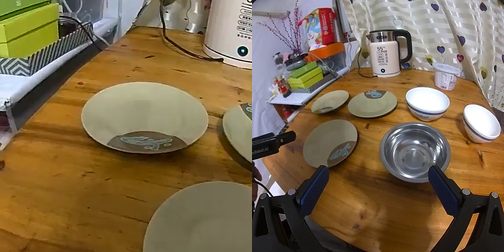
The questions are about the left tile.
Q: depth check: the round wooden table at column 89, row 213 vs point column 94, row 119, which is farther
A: The more distant is point column 94, row 119.
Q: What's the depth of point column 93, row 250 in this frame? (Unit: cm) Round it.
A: The camera is 20 centimeters from point column 93, row 250.
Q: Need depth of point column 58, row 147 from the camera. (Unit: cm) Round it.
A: It's roughly 31 centimeters from the lens.
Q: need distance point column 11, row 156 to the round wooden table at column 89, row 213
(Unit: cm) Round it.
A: Just about 13 centimeters.
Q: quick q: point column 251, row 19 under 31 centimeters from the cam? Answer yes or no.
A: no
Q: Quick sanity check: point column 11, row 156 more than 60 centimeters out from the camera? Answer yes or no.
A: no
